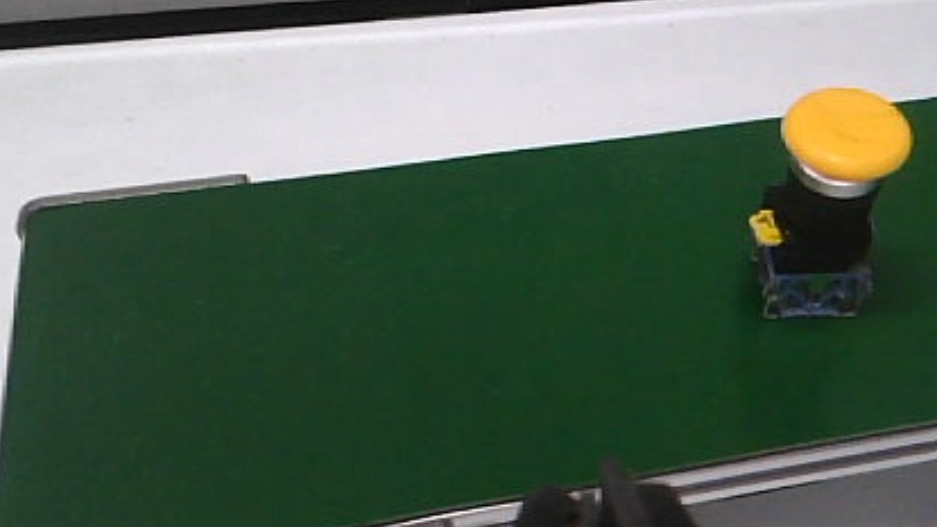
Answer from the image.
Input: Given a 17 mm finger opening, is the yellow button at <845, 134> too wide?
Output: yes
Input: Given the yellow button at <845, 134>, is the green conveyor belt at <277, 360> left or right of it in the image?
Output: left
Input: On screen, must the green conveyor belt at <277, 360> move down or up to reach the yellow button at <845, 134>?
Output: up
